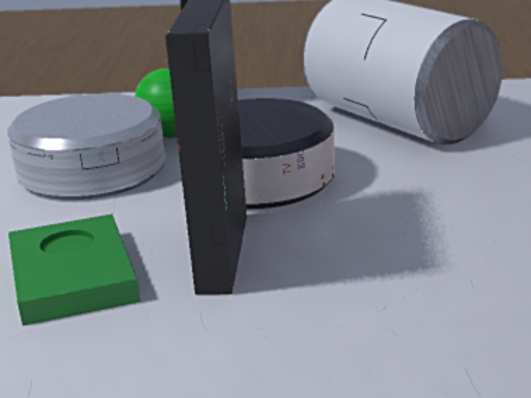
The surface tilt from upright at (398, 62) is 26 deg.
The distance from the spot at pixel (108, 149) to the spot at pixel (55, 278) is 11.1 centimeters.
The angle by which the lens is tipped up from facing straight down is 65 deg.
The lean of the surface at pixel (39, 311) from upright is 0 deg.
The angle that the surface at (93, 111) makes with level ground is 0 deg.
